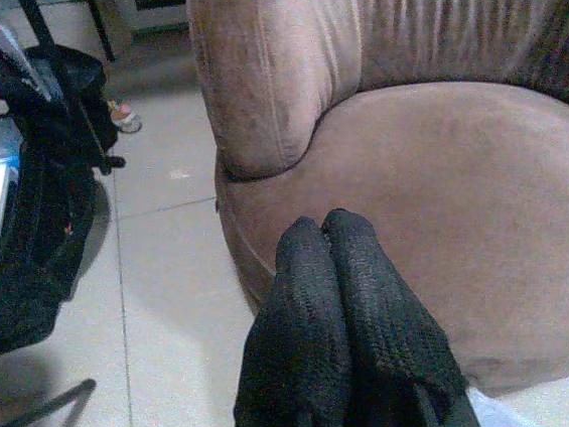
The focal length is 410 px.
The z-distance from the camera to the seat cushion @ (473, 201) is 0.549 metres.
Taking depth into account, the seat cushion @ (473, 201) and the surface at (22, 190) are 0.857 metres apart.
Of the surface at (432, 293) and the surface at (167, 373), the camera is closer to the surface at (432, 293).
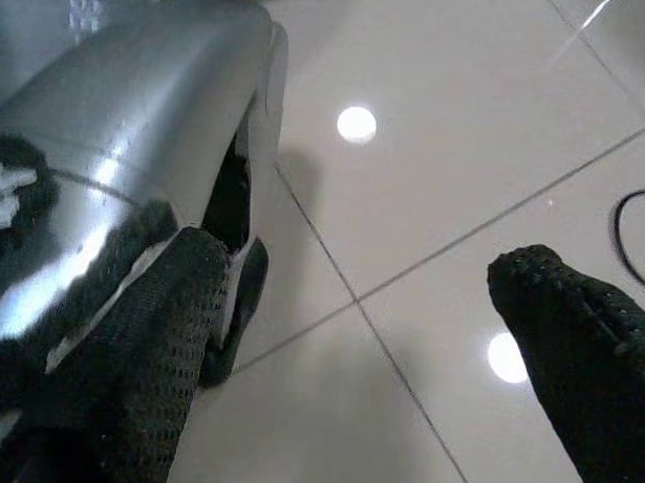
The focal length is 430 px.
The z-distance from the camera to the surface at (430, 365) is 0.562 metres.
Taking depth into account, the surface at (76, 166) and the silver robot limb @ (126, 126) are 0.027 metres apart.
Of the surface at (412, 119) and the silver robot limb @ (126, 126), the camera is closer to the silver robot limb @ (126, 126).
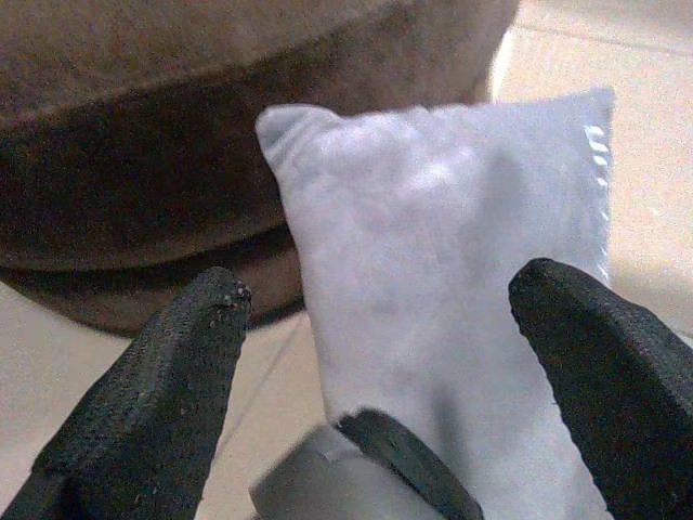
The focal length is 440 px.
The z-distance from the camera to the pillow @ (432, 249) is 0.251 metres.
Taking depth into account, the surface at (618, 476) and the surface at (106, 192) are 0.306 metres apart.
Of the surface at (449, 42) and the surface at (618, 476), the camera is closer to the surface at (618, 476).
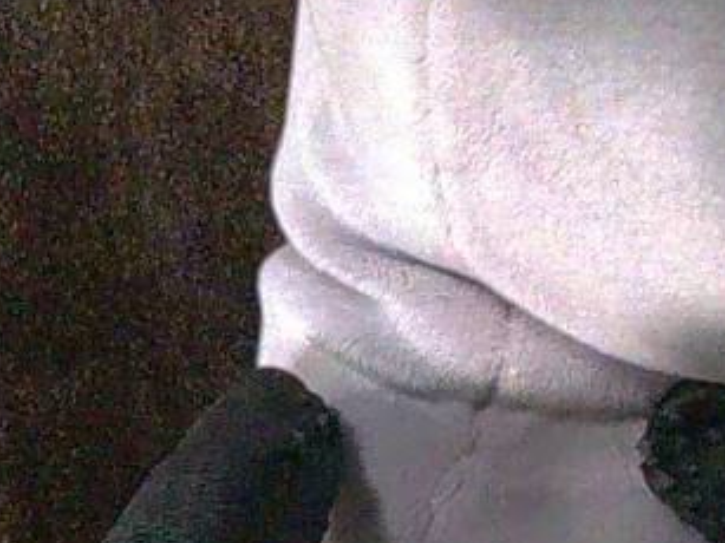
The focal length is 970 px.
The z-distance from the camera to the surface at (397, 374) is 0.107 metres.
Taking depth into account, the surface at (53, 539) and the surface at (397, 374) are 0.066 metres apart.
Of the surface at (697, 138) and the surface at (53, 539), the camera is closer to the surface at (697, 138).
